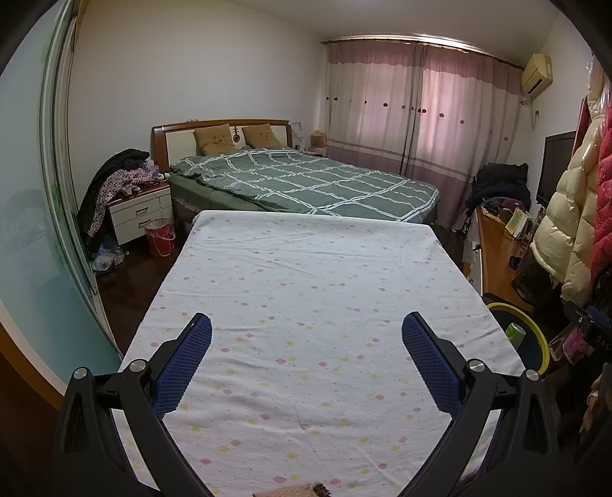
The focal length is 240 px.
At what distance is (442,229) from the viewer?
103.66 inches

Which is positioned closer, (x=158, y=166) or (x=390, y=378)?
(x=390, y=378)

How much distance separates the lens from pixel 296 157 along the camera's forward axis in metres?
2.684

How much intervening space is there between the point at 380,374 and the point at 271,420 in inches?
5.46

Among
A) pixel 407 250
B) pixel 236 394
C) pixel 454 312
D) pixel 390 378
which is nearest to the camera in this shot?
pixel 236 394

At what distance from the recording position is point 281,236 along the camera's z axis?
519 mm

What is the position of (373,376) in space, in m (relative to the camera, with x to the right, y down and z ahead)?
(0.084, 0.149, 0.243)

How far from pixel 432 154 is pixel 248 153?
2.215m

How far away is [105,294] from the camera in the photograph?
1.218 meters

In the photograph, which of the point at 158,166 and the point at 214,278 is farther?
the point at 158,166

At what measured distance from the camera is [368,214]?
3.884 ft

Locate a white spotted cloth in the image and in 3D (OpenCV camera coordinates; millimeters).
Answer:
(306, 267), at (7, 30, 427)

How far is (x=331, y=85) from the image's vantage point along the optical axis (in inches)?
116.12

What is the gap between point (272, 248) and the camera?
477 millimetres

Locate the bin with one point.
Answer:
[536, 337]

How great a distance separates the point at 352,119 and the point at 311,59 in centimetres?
119.0

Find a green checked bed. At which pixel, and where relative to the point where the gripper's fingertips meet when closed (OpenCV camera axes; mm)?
(306, 183), offset (28, -522, 1523)

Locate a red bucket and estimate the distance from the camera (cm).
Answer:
(159, 237), 159.3 cm

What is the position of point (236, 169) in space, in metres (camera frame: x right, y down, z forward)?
(-0.581, -0.720, 1.933)

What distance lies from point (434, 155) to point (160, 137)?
3.087 meters

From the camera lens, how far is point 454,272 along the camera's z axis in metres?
0.448

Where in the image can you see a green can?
[515, 331]
